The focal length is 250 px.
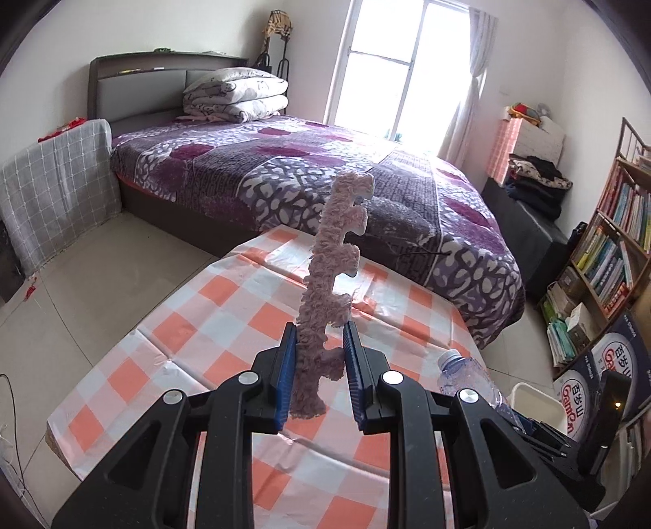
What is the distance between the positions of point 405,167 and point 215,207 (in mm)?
833

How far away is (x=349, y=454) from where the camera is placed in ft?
0.83

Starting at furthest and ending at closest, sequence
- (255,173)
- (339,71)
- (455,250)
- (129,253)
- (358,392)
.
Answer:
(339,71) > (129,253) > (255,173) > (455,250) > (358,392)

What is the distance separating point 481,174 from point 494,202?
521 mm

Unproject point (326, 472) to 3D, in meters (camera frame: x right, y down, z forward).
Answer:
(0.007, 0.246, 0.231)

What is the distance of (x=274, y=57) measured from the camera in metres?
1.88

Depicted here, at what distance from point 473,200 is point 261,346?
102.3cm

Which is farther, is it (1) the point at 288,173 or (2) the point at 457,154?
(2) the point at 457,154

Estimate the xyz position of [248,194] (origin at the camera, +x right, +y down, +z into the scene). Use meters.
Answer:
(-0.200, -0.207, 0.653)

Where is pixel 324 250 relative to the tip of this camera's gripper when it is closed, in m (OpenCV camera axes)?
(0.002, -0.045, 0.003)

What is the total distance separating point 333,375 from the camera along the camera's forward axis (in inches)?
4.51

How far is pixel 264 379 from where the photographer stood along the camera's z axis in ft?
0.27

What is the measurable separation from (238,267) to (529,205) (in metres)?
1.85

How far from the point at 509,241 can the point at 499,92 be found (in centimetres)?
155.5

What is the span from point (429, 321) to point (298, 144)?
0.93m

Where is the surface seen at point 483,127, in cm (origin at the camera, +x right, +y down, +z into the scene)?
(156.2, -136.2, 173.9)

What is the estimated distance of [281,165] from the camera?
0.72 metres

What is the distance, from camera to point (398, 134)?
2255 mm

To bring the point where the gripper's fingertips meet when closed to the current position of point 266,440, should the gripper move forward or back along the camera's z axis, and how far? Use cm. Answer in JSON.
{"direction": "forward", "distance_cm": 12.1}

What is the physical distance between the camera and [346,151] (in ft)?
3.47

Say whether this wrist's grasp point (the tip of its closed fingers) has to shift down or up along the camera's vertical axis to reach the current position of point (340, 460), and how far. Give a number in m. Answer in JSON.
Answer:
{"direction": "down", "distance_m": 0.202}

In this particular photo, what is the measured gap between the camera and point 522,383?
64.2 centimetres

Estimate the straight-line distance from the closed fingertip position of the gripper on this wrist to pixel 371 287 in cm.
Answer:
38.1

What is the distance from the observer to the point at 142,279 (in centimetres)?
72.2

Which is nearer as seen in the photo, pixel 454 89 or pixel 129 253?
pixel 129 253

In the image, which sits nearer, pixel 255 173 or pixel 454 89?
pixel 255 173

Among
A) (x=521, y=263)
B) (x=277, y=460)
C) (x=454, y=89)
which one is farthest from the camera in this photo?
(x=454, y=89)
